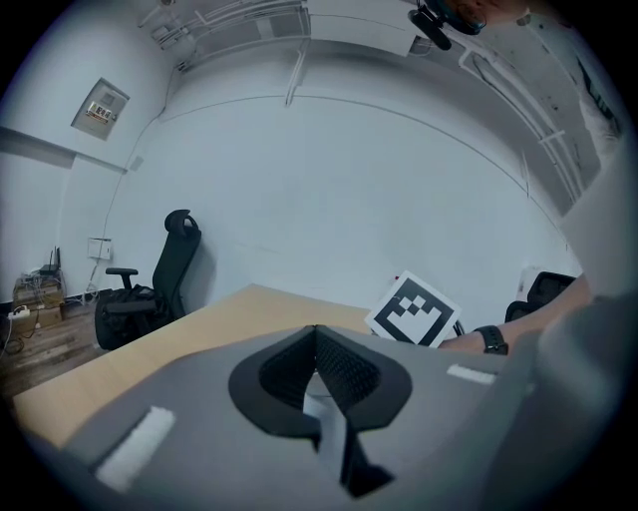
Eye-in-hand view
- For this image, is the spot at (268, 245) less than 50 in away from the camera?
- Yes.
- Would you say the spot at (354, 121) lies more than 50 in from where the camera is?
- No.
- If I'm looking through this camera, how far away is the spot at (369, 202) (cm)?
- 82.8 cm.
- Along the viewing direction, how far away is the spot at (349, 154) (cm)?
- 82.6 cm.
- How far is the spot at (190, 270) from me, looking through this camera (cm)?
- 90.4 cm.
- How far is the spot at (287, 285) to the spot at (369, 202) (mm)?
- 688 mm.
